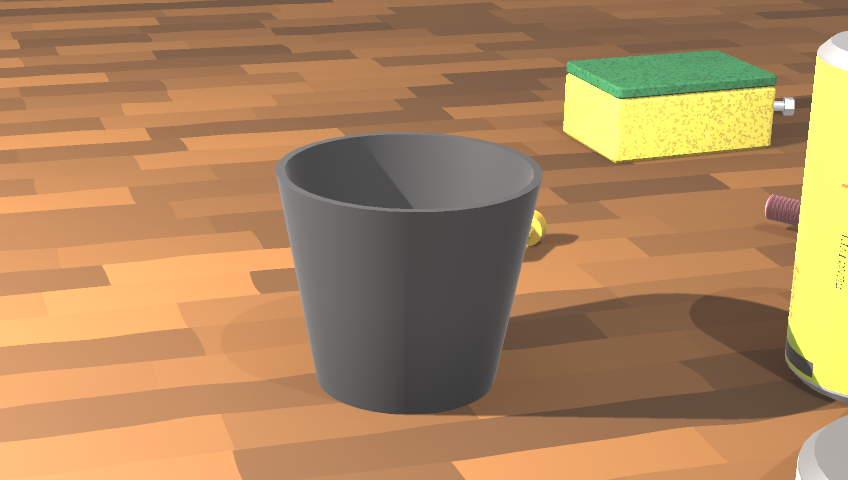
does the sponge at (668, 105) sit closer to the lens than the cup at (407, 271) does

no

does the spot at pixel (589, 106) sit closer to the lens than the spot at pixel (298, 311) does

no

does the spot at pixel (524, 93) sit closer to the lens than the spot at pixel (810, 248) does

no

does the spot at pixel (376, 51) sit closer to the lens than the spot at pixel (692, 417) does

no

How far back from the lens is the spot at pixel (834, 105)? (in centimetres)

52.4

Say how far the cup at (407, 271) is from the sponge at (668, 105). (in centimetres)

34.2

